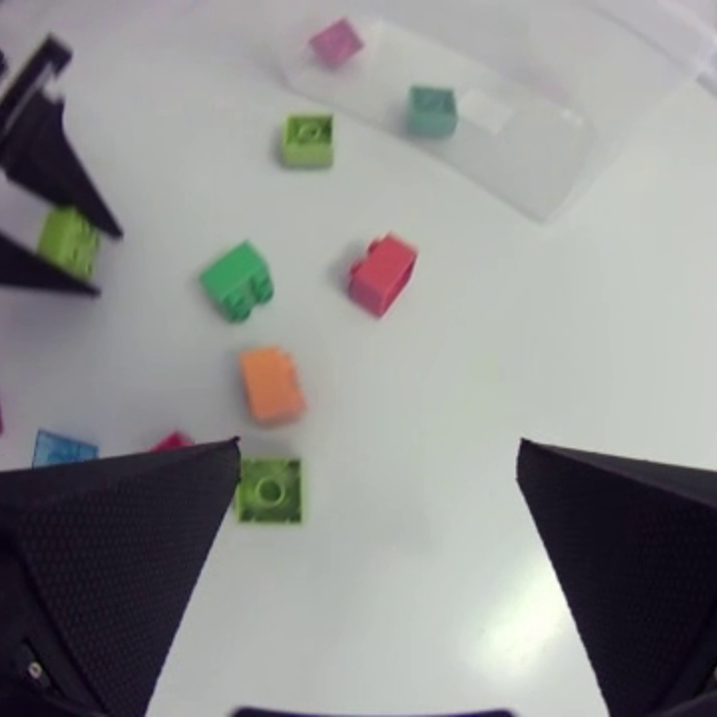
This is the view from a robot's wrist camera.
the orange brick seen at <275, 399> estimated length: 3 centimeters
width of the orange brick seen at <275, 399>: 2 centimeters
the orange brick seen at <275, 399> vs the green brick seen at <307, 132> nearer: the orange brick
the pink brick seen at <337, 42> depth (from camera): 22 centimeters
